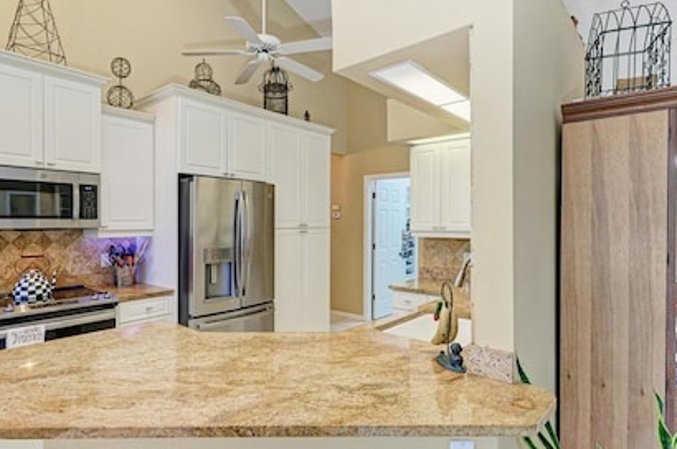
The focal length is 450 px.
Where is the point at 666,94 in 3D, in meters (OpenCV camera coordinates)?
(1.32, -0.53, 2.02)

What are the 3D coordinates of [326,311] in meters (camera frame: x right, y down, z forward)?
(-0.18, 1.02, 5.31)

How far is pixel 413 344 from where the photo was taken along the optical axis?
1878 mm

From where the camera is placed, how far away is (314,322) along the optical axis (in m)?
5.17

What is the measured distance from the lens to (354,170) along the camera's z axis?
6897 millimetres

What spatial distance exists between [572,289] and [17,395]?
224 cm

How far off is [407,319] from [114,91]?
319 cm

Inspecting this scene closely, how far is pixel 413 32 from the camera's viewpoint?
1.72m

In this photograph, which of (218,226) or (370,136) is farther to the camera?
(370,136)

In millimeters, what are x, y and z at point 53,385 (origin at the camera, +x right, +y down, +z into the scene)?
(-865, 488, 1260)

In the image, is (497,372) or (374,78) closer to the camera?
(497,372)

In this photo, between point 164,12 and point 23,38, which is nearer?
point 23,38

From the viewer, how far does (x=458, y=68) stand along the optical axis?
2033mm

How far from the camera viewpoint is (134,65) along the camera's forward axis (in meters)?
4.01

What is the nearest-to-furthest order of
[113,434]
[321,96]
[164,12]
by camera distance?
[113,434] < [164,12] < [321,96]

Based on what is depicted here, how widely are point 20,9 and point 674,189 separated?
4.32m

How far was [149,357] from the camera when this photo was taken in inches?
61.7

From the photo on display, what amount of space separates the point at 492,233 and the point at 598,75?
1936mm

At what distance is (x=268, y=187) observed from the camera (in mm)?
4320

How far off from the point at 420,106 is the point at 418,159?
2.02 meters

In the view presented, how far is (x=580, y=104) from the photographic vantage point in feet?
7.18

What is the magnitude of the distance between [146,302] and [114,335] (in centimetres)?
165

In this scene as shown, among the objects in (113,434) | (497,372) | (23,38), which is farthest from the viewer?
(23,38)
